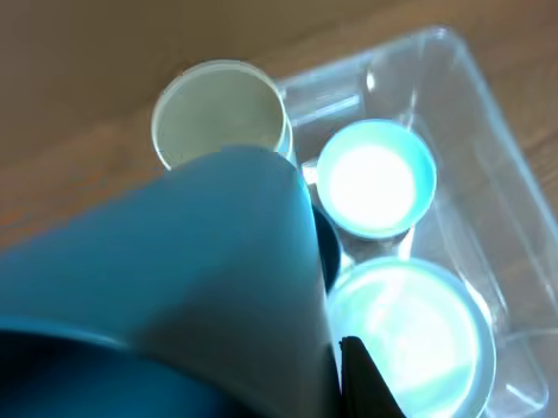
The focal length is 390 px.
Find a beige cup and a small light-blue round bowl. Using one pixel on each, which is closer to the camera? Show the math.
Beige cup: pixel (220, 107), depth ≈ 28.2 cm
Small light-blue round bowl: pixel (380, 134), depth ≈ 41.0 cm
Depths: 28.2 < 41.0
Answer: beige cup
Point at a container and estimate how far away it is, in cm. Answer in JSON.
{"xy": [486, 233], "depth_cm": 43.9}
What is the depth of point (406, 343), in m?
0.406
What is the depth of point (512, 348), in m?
0.411
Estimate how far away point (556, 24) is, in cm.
50.0
